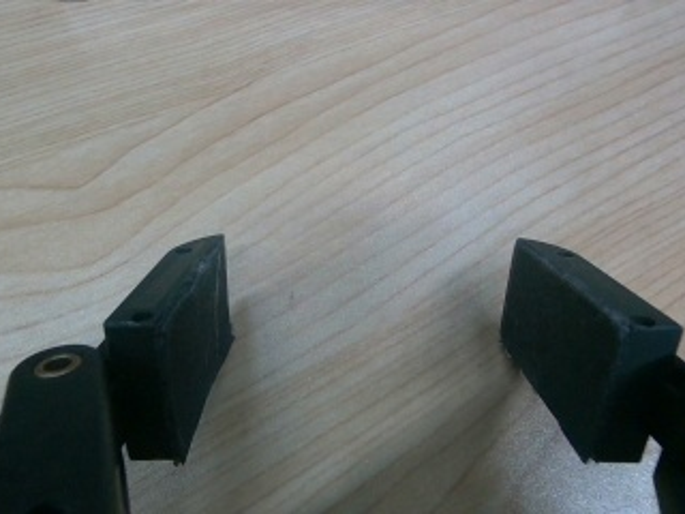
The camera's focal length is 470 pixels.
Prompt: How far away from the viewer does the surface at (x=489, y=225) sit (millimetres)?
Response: Looking through the camera, the surface at (x=489, y=225) is about 121 mm away.

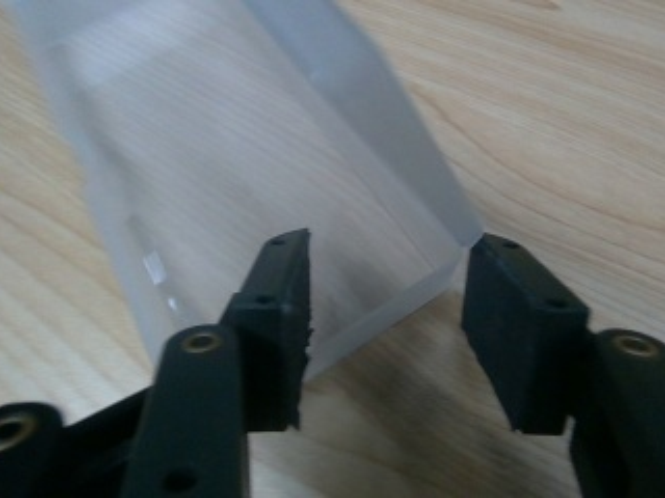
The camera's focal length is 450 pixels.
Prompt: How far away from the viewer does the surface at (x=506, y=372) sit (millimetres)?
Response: Looking through the camera, the surface at (x=506, y=372) is about 79 mm away.

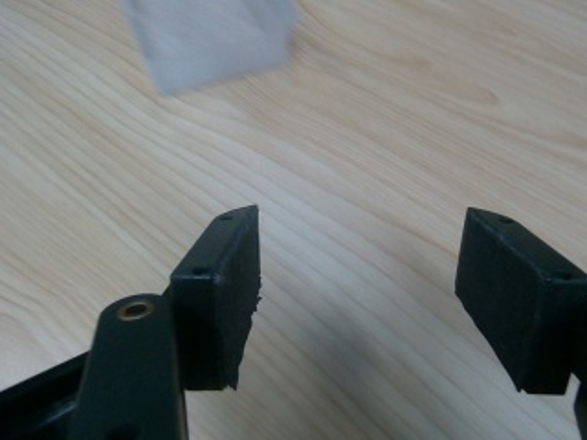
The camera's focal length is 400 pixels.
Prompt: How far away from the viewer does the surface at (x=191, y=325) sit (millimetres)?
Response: Looking through the camera, the surface at (x=191, y=325) is about 72 mm away.

